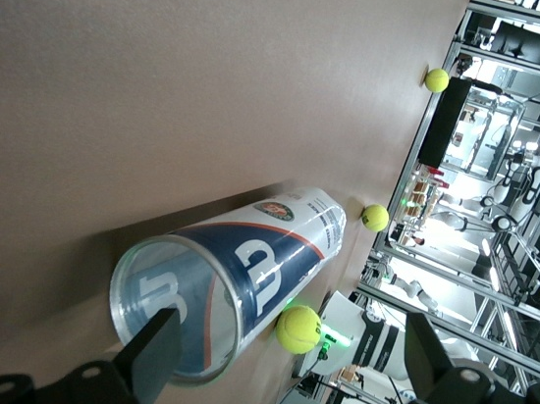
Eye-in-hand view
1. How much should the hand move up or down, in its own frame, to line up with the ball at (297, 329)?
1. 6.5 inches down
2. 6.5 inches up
1
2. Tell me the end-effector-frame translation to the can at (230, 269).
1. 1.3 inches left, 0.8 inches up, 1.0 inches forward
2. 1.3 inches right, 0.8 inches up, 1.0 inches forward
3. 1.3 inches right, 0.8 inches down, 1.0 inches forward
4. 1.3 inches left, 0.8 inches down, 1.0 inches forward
1
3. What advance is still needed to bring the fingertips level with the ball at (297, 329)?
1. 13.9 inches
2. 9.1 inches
1
